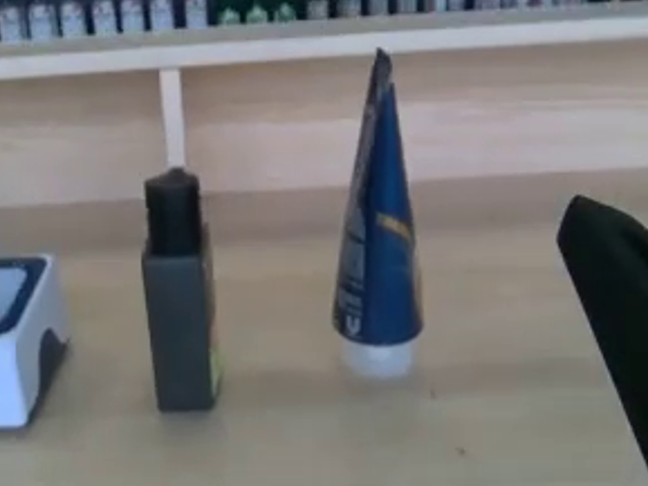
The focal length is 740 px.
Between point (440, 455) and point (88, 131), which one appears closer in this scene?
point (440, 455)

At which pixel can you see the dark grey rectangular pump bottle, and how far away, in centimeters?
[178,307], 39.1 centimeters

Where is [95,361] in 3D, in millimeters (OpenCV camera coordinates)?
(-158, 83, 488)

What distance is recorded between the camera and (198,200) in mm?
387

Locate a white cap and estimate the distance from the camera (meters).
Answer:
[380, 361], 0.445 meters

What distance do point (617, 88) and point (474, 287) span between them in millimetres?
342

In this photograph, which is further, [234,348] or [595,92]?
[595,92]

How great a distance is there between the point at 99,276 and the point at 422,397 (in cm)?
30.4

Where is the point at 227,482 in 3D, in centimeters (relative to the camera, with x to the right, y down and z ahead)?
(-5.2, 12.8, 38.3)

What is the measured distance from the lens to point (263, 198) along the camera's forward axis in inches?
30.58

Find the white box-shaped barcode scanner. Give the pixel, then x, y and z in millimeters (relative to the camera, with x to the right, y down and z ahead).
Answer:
(19, 334), at (-173, 53, 396)

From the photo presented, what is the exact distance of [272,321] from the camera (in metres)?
0.54

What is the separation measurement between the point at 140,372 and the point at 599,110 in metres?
0.57

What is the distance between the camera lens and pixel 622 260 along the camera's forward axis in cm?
11.1

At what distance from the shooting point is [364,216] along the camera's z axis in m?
0.39

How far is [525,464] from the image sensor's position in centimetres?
39.9

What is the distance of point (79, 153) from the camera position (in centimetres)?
76.5

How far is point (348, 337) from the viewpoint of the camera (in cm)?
43.9

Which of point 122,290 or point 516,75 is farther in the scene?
point 516,75

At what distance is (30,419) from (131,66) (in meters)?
0.35
